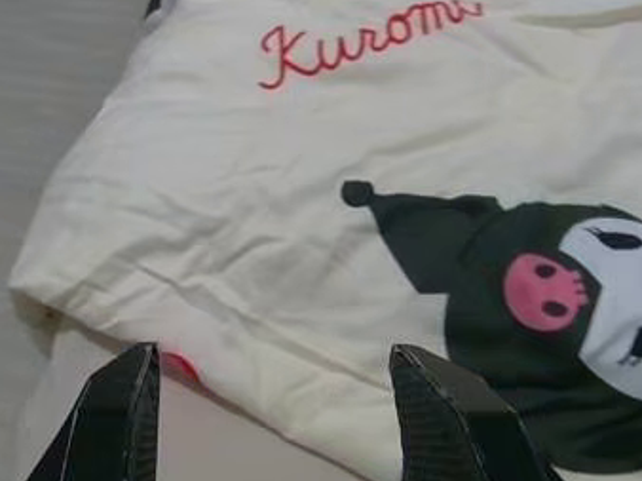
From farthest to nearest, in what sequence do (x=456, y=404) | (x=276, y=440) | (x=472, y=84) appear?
(x=472, y=84), (x=276, y=440), (x=456, y=404)

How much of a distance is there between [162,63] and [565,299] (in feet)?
0.94

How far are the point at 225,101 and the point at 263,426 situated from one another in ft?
0.65

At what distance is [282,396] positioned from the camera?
0.40 metres

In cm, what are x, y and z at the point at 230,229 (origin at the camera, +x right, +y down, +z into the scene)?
(-5.0, -0.5, 42.7)

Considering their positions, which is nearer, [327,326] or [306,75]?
[327,326]

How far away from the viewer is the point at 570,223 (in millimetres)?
411

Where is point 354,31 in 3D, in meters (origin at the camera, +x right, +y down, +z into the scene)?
(0.019, -0.128, 0.494)

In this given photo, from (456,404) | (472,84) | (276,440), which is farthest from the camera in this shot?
(472,84)

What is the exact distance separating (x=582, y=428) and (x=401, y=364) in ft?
0.95

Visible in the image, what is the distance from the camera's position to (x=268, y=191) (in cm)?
43.5

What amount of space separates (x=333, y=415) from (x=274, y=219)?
0.358ft

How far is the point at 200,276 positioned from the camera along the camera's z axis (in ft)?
1.39

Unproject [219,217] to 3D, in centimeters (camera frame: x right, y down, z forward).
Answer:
(-5.6, -1.2, 43.0)

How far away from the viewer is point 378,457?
0.38 metres

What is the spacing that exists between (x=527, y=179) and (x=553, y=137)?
1.27 inches

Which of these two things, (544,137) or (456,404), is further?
(544,137)

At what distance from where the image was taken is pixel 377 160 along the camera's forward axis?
1.446 feet

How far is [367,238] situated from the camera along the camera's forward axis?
0.42 metres

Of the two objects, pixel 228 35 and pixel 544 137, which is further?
pixel 228 35

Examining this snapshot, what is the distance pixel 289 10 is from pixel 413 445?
44.0cm

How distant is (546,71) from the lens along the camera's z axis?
46.8cm

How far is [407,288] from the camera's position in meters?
0.41
